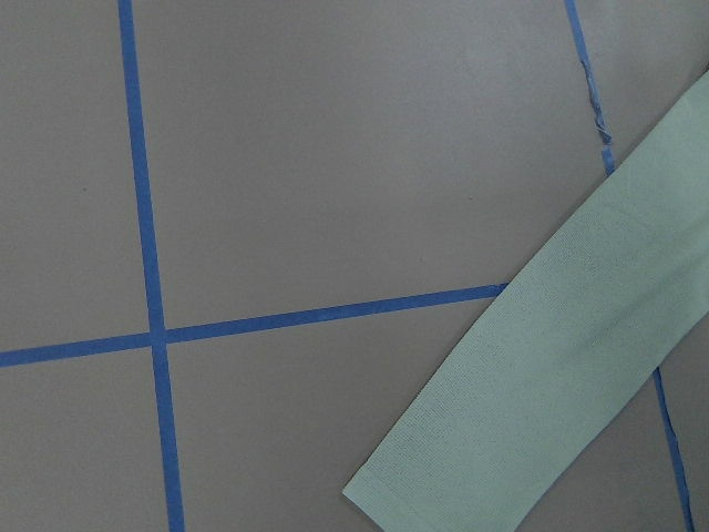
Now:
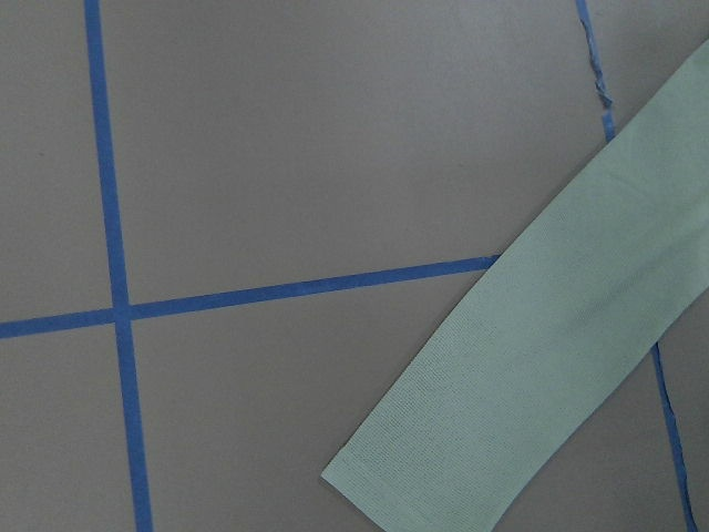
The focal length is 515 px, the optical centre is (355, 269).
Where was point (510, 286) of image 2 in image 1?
[518, 312]
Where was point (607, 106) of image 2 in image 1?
[607, 142]
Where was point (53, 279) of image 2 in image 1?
[94, 306]
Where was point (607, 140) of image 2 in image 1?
[607, 173]
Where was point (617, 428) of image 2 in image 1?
[622, 448]
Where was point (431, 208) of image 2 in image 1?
[443, 239]
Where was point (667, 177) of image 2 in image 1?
[665, 209]
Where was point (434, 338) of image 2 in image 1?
[447, 362]
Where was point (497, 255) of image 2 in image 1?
[506, 283]
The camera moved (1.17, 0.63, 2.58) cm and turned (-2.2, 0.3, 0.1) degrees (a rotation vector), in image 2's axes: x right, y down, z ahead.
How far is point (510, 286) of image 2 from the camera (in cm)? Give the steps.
Same point in image 1: (518, 312)
Lens distortion: small
Without the rotation = (518, 312) rotated by (2.2, -0.3, -0.1) degrees = (515, 292)
Shift in y = 292 − 286 = 6 px, too small to triangulate
Depth ≈ 39.9 cm
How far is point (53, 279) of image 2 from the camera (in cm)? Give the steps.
Same point in image 1: (94, 306)
Lens distortion: small
Without the rotation = (94, 306) rotated by (2.2, -0.3, -0.1) degrees = (91, 287)
Shift in x = 91 − 53 = 38 px
Pixels from centre = 91 − 355 = -264 px
Depth = (focal length × move right − pixels from centre × move ahead) ÷ shift = (515 × 1.17 − (-264) × 2.58) ÷ 38 = (602.55 − (-681.12)) ÷ 38 = 1283.67 ÷ 38 = 33.8 cm
